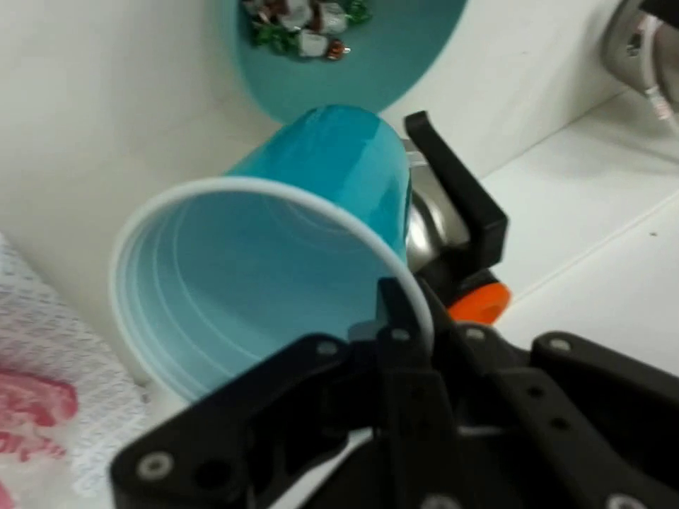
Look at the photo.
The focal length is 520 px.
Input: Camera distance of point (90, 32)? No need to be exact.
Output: 296 mm
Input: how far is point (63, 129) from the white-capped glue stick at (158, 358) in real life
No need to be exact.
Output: White-capped glue stick not visible
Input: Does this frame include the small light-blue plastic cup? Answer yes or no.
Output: Yes
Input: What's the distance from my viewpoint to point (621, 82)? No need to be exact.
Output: 640 mm
